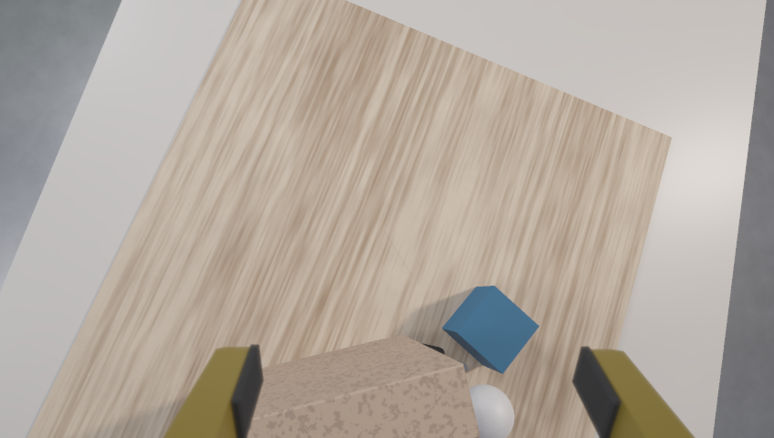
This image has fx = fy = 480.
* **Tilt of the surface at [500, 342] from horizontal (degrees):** 0
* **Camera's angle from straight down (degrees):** 12
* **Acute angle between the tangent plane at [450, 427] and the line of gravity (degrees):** 90
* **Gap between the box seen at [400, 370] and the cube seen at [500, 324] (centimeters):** 3
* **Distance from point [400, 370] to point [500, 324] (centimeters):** 14
